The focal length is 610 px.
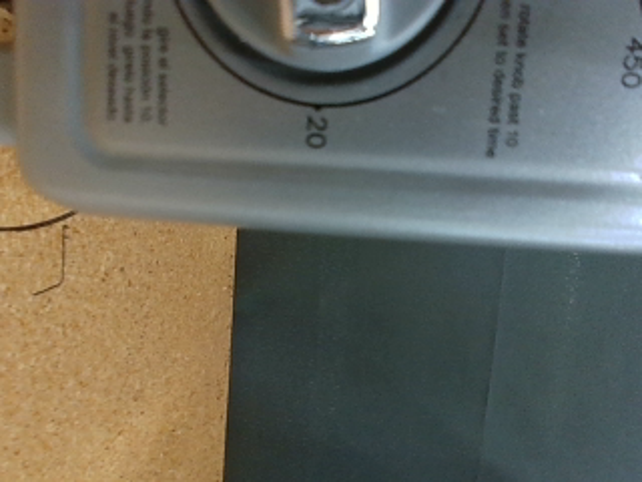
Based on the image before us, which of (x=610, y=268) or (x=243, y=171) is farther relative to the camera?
(x=610, y=268)

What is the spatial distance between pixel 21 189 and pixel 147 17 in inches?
5.72

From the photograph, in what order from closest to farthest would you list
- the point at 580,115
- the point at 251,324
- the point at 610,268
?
the point at 580,115, the point at 610,268, the point at 251,324

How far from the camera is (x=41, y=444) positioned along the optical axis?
0.754ft

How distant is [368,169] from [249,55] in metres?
0.022

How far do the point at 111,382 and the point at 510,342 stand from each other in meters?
0.270

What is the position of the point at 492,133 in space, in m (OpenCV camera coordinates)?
(0.021, -0.014, 0.082)

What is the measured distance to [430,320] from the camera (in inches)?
17.27

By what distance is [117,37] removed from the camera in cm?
8.3

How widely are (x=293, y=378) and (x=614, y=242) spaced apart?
15.73 inches

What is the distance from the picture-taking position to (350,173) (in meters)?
0.083

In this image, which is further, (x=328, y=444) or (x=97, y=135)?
(x=328, y=444)

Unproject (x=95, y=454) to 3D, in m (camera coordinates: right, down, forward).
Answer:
(-0.104, 0.096, 0.273)

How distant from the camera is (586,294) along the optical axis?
0.416m

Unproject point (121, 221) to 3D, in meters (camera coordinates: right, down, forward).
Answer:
(-0.093, -0.007, 0.275)

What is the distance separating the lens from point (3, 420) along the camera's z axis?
0.207 meters

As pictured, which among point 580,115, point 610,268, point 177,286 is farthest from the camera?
point 610,268

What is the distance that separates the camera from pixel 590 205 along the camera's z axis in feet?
0.271

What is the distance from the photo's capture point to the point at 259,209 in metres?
0.085

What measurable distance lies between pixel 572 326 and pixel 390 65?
38.3 centimetres

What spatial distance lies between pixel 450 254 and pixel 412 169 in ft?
1.168

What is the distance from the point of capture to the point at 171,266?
33.8 cm
